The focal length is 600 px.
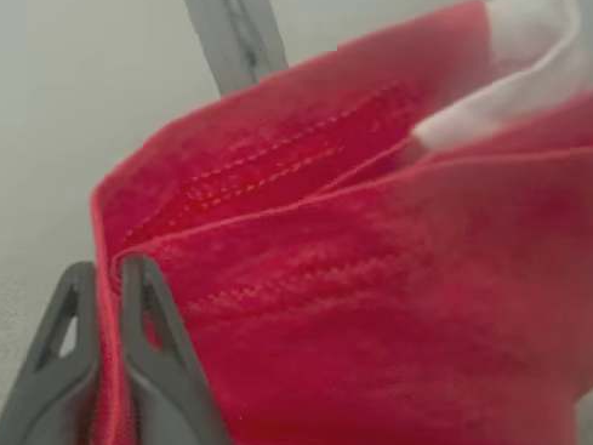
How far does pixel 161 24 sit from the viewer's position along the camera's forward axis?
596 millimetres

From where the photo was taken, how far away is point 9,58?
640 millimetres

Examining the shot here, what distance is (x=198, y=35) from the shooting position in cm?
60.1

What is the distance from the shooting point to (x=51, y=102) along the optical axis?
2.205ft

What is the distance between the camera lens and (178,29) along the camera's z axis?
59.7 centimetres

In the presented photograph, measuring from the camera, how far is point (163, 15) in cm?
58.9

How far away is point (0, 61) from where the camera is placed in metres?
0.64
